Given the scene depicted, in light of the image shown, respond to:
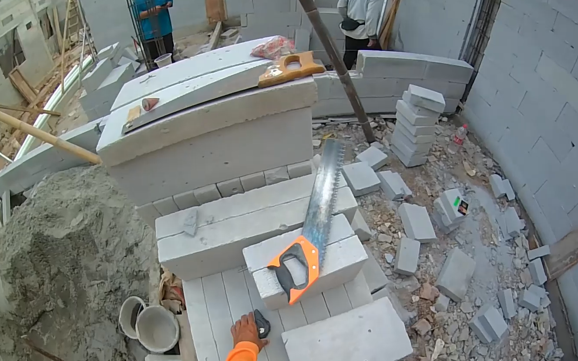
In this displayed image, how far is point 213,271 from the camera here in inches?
33.00

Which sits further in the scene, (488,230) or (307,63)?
(488,230)

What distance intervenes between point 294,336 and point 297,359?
67mm

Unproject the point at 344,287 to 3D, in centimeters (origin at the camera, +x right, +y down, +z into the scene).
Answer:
(17.8, 34.5, 80.7)

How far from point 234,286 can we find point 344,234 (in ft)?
1.33

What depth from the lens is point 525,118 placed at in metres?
1.50

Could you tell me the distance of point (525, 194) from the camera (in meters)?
1.58

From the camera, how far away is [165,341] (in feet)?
3.66

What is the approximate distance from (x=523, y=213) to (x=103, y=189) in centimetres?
341.3

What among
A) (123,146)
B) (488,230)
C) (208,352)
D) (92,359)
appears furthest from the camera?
(488,230)

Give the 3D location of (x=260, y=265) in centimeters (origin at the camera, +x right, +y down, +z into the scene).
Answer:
(-7.2, 21.0, 64.2)

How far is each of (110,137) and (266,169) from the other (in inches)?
18.52

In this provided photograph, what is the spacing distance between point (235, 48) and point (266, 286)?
0.76m

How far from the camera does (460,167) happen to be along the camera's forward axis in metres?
1.98

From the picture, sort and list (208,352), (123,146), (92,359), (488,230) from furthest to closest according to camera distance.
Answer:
1. (488,230)
2. (92,359)
3. (208,352)
4. (123,146)

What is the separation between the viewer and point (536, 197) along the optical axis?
1.46 m

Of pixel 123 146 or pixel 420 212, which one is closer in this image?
pixel 123 146

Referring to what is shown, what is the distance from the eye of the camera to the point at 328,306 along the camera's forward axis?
77.2 centimetres

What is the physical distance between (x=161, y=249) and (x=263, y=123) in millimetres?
450

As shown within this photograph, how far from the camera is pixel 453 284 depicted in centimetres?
128.9

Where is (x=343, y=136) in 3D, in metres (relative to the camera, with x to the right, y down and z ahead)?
(0.460, -0.384, 2.237)

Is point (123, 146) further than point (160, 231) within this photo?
No

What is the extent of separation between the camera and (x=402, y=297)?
1.27 metres
